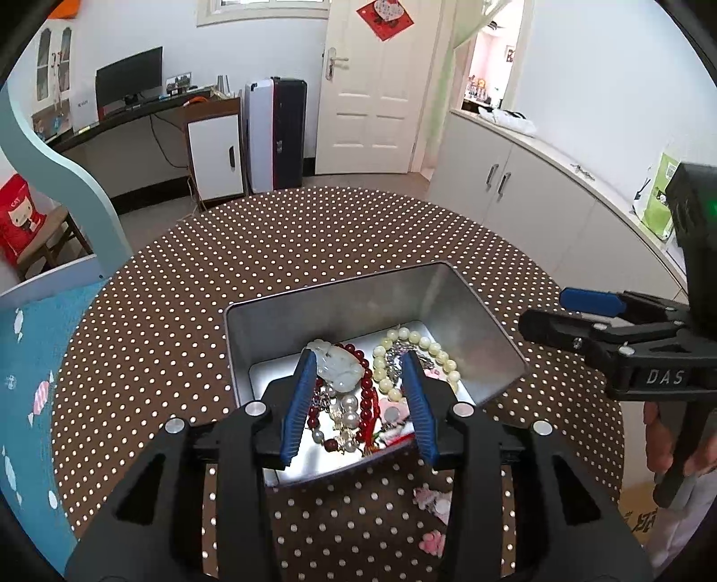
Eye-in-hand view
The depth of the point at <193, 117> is 95.0 centimeters.
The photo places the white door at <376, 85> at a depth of 159.0 centimeters.
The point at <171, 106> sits 91.0 centimeters from the camera.
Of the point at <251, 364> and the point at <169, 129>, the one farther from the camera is the point at <169, 129>.
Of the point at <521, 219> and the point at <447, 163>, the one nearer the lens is the point at <521, 219>.
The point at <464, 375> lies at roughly 17.9 centimeters from the camera.
